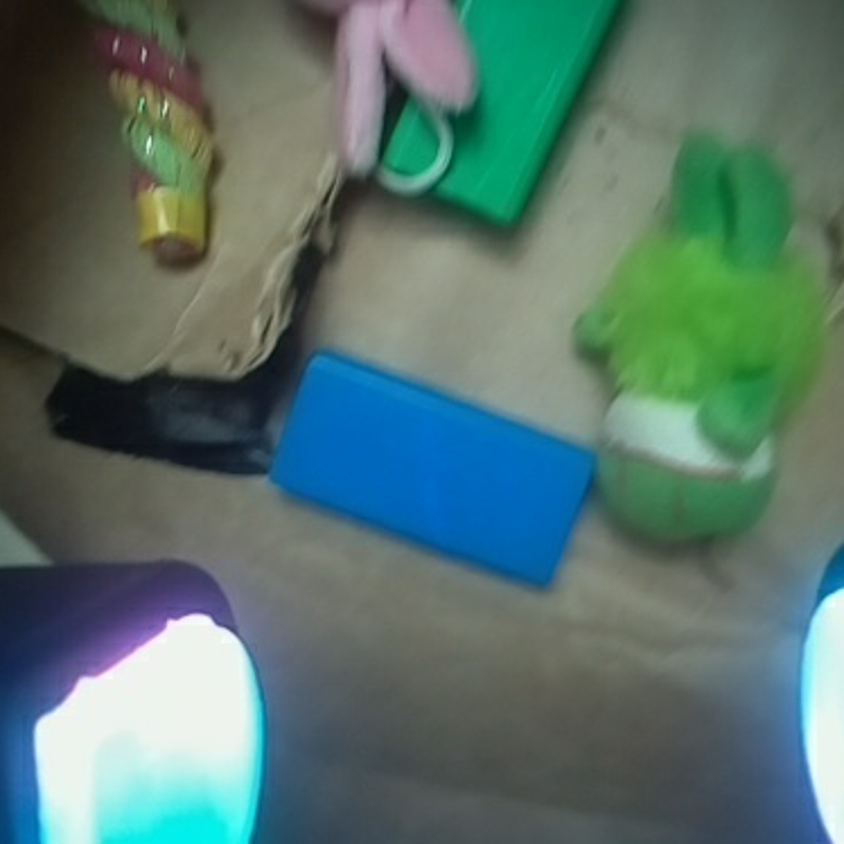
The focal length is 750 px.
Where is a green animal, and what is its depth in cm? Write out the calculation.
Location: (705, 323)
Edge pixels: (629, 527), (767, 157)
Apparent span = √((767 − 629)² + (527 − 157)²) = 395 px
Actual span ≈ 7.4 cm
Distance = focal length × actual span / apparent span = 750 × 7.4 / 395 = 14.1 cm
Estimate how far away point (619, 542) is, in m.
0.165
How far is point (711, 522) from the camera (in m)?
0.138
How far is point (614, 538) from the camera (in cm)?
16.5
